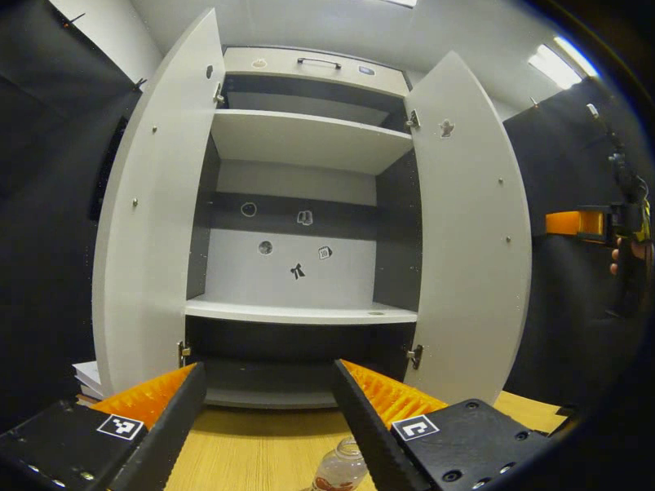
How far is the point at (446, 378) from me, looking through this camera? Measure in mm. 368 mm.
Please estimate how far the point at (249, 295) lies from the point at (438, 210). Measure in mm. 514 mm.
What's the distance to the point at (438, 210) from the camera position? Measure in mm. 476 mm.
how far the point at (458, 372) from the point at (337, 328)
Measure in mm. 411 mm.
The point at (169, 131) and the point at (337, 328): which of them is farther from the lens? The point at (337, 328).
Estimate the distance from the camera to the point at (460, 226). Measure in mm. 414 mm.
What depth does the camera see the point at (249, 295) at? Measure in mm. 664 mm.
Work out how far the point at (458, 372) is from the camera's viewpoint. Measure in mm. 345 mm.
